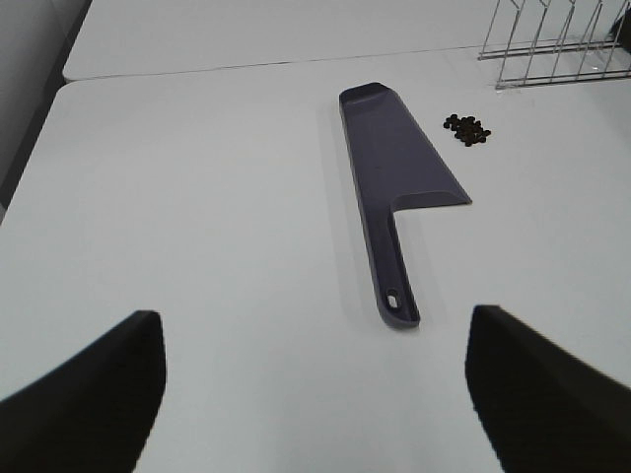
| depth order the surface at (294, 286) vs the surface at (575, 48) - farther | The surface at (575, 48). |
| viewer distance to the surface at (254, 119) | 616 millimeters. |
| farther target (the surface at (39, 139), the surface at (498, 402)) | The surface at (39, 139). |
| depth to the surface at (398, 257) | 452 millimeters. |
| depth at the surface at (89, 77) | 697 millimeters. |
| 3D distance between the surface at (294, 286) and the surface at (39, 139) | 391 millimeters. |
